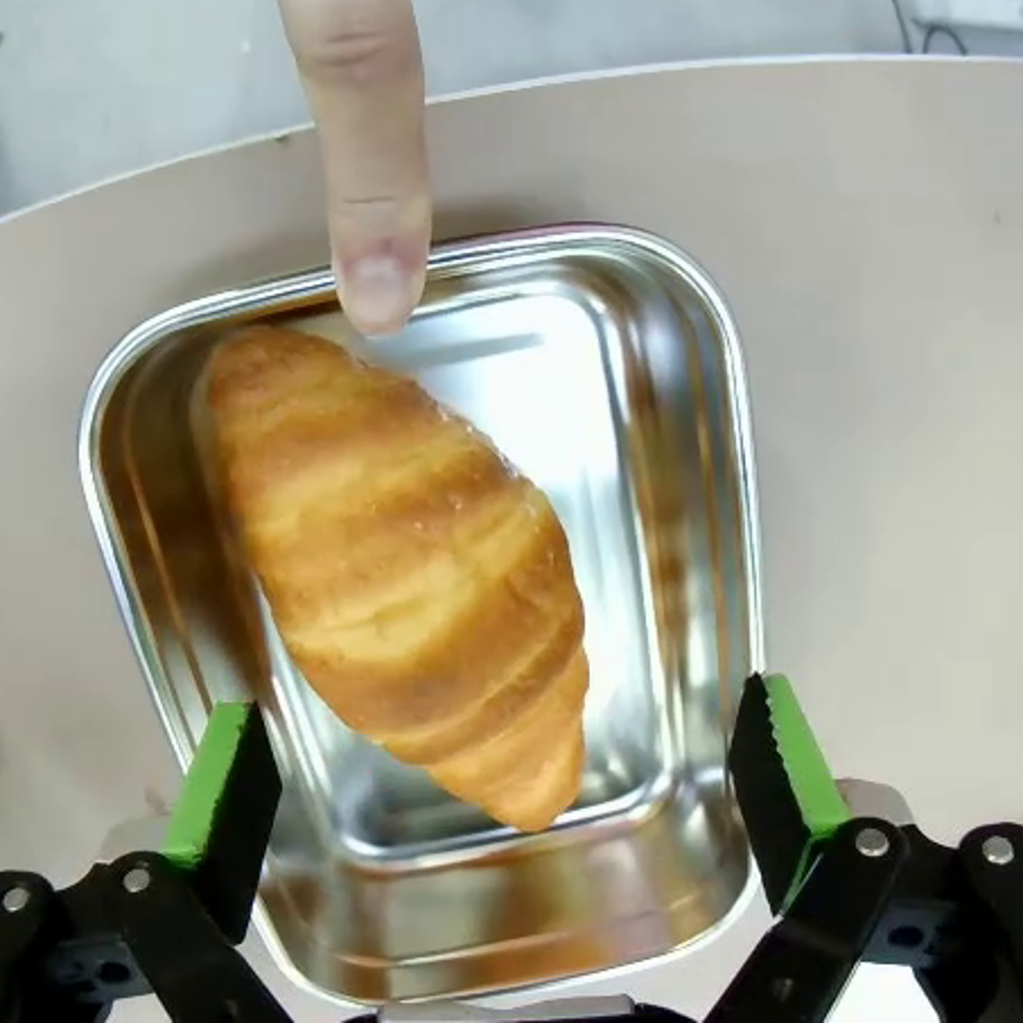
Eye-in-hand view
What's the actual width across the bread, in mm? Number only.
64
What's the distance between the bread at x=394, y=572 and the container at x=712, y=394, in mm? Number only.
73
